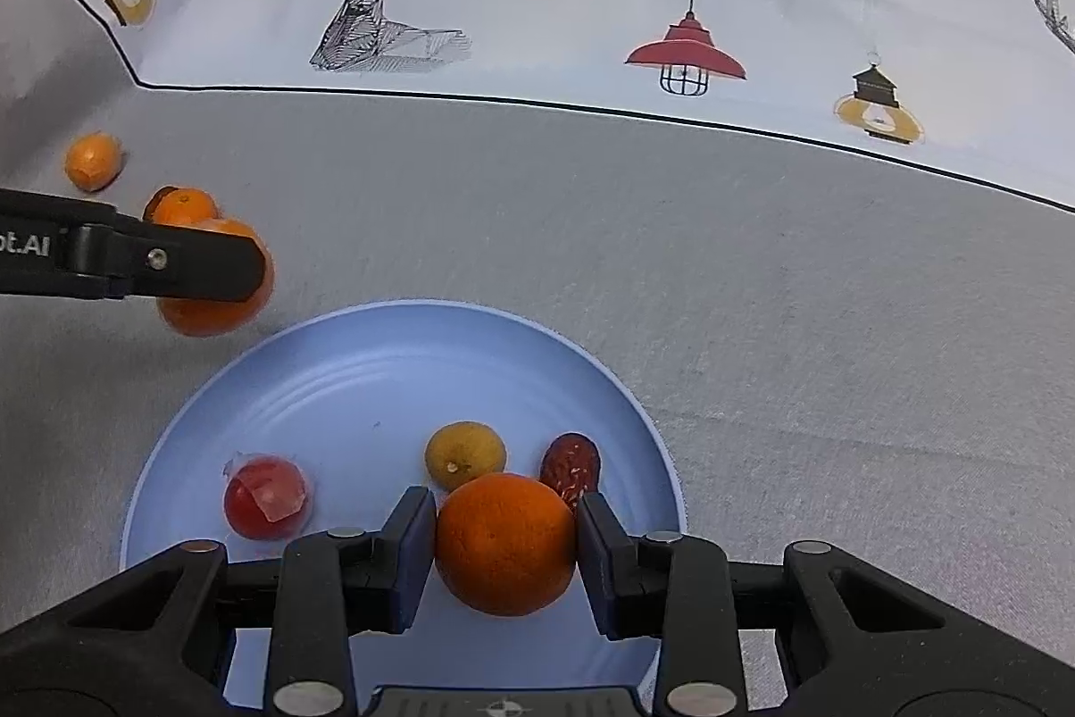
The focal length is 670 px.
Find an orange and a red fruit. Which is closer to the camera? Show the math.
Orange: pixel (504, 546), depth: about 13.1 cm
Red fruit: pixel (267, 494), depth: about 22.7 cm
Comparison: 13.1 < 22.7
Answer: orange
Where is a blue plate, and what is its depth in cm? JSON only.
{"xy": [345, 393], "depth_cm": 27.4}
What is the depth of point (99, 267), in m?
0.115
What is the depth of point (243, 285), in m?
0.176
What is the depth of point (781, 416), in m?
0.258
